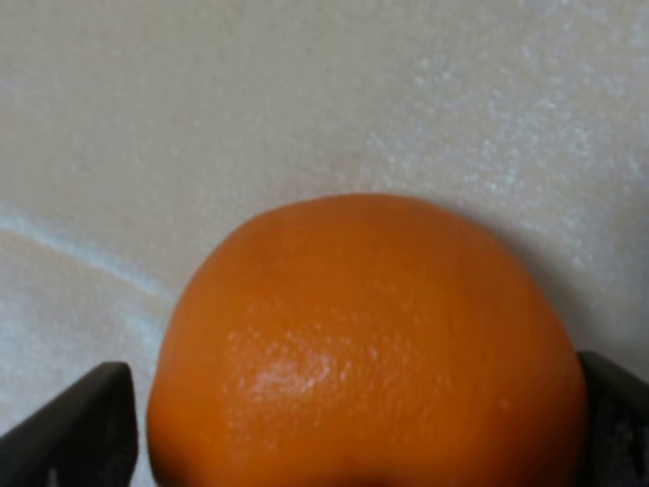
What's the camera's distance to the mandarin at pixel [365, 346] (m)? It's 0.082 m away.
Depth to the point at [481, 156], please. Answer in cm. About 12.8 cm.
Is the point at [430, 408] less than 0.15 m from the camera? yes
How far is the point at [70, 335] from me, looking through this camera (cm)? Its depth is about 14.3 cm.
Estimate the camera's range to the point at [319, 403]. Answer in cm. I'd say 8.1 cm.
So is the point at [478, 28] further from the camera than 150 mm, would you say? no
